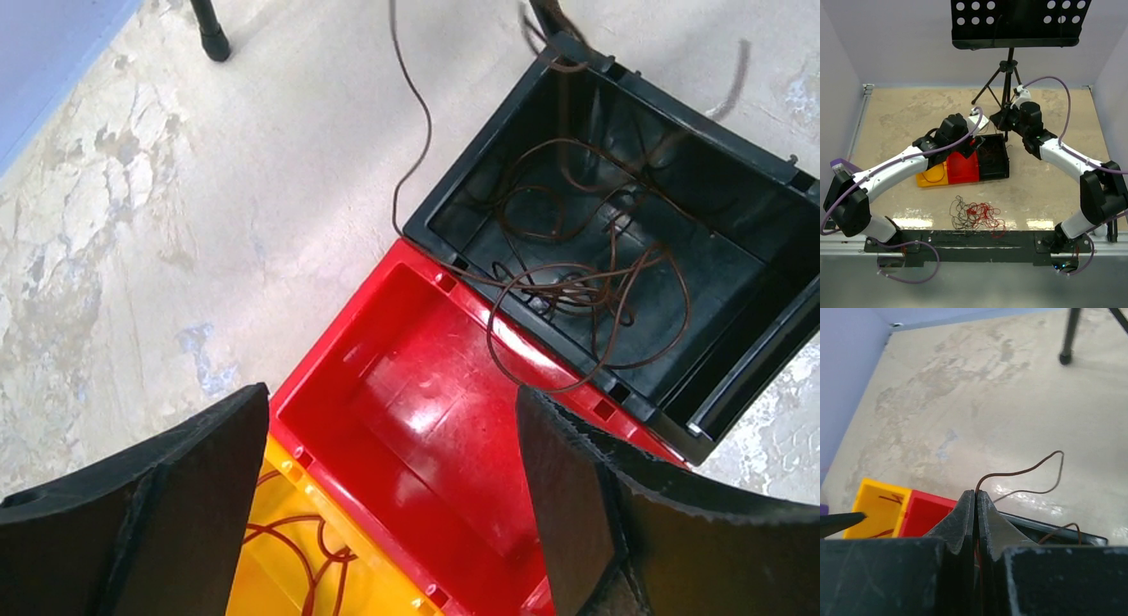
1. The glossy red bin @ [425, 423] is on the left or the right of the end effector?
right
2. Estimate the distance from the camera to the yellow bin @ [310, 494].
around 9.6 inches
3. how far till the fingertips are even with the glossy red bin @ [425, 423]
around 2.9 inches
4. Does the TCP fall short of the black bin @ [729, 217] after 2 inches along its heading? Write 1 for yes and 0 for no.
1
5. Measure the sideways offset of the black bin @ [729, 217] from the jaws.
right: 6.6 inches
